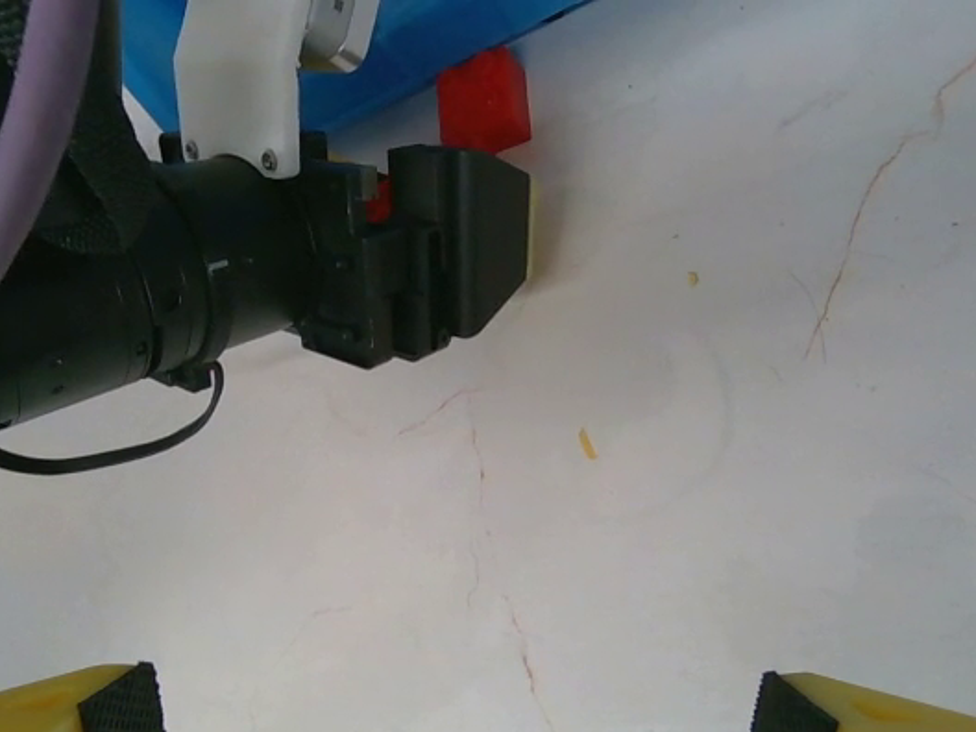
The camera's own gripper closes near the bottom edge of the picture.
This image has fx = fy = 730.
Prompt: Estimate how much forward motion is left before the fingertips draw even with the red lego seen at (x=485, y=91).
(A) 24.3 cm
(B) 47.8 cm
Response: A

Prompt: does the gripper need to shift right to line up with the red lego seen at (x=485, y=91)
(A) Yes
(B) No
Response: A

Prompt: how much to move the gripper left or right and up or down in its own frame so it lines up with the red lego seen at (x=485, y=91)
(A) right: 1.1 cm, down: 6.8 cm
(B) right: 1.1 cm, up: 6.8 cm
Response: B

